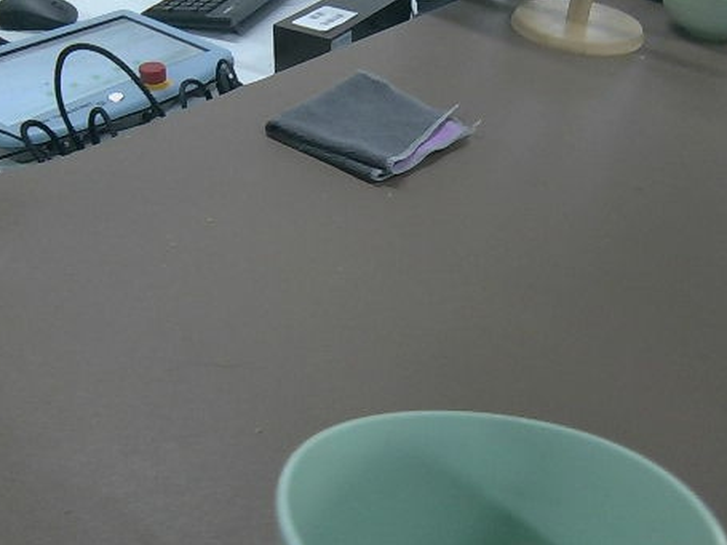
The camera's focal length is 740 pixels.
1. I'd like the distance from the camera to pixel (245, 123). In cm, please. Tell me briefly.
Maybe 61.2 centimetres.
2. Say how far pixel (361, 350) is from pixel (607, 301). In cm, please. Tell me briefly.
My estimate is 15.8 centimetres.
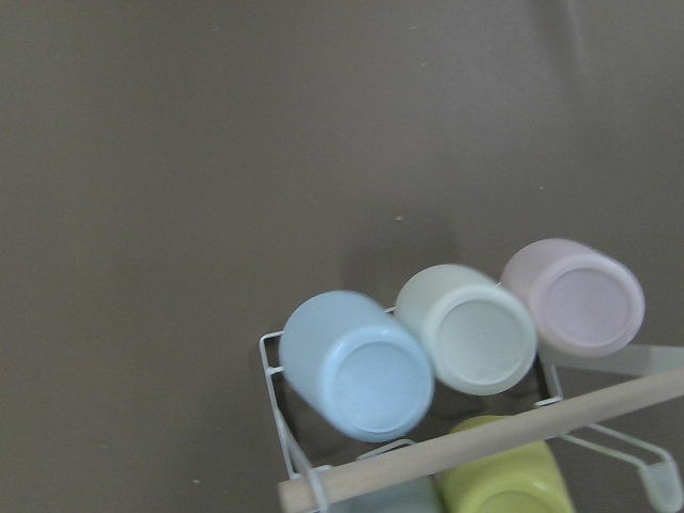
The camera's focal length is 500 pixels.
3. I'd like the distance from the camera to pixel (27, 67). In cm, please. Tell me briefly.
Maybe 37.3 centimetres.
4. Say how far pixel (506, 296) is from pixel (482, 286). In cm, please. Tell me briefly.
My estimate is 1.4 centimetres.
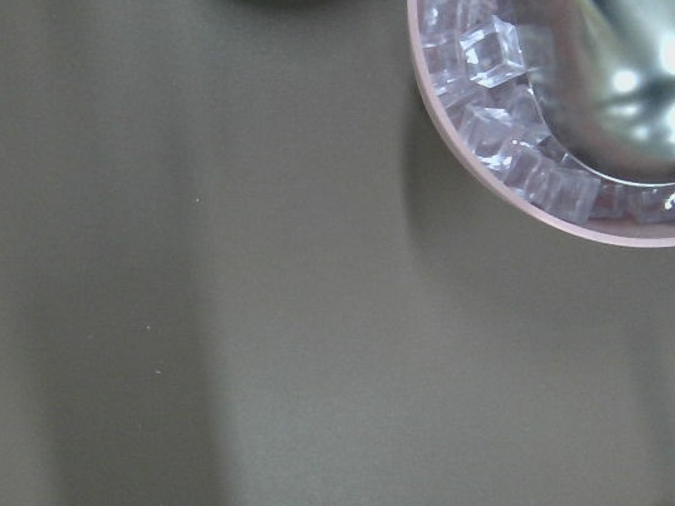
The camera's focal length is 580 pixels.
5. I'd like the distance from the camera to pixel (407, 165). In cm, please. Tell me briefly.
Maybe 32.5 centimetres.
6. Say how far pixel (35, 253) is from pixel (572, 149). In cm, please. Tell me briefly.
My estimate is 27.9 centimetres.
